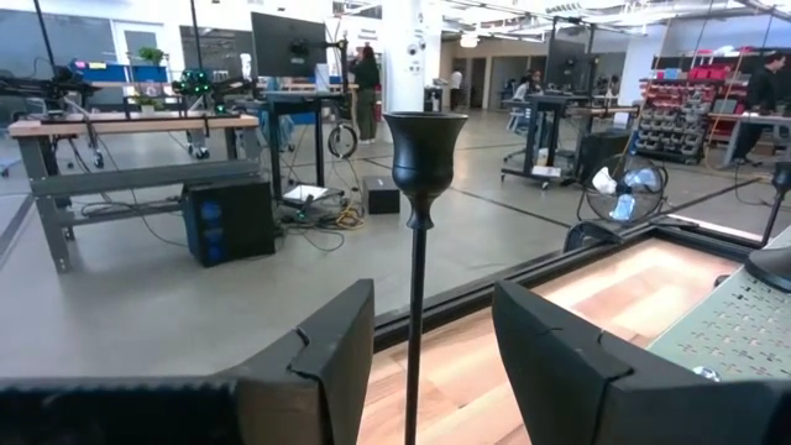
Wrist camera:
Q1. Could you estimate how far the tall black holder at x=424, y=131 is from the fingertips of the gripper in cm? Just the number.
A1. 5.7

